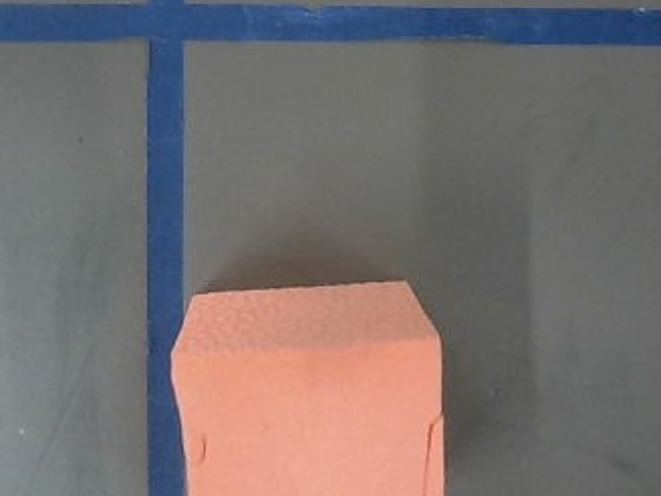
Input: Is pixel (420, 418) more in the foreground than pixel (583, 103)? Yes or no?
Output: Yes.
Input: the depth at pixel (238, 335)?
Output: ~21.7 centimetres.
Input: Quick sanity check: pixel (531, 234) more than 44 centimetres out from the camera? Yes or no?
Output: No.
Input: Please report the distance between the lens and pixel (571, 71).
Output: ~25.2 centimetres.
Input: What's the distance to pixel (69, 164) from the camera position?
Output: ~25.0 centimetres.
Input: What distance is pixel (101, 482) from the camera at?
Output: ~26.6 centimetres.
